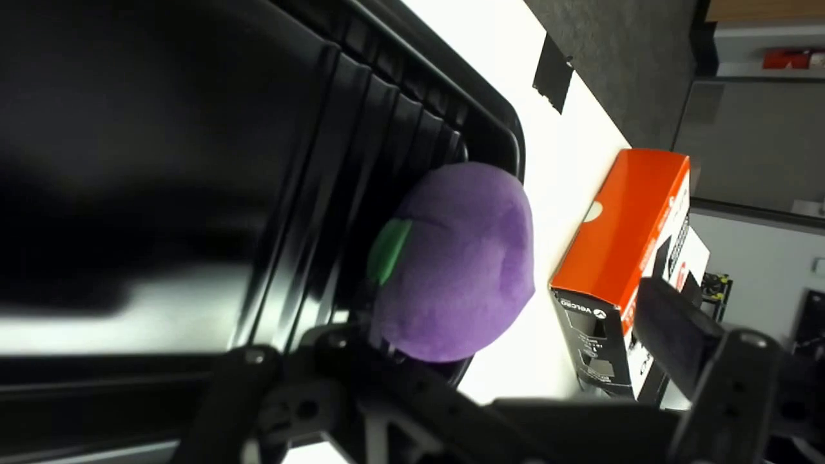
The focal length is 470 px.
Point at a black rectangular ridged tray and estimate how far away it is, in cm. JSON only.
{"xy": [194, 161], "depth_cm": 14.0}
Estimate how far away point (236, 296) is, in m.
0.161
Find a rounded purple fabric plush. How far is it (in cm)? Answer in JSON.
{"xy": [461, 263], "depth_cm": 17.2}
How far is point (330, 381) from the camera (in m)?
0.109
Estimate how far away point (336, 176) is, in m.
0.181
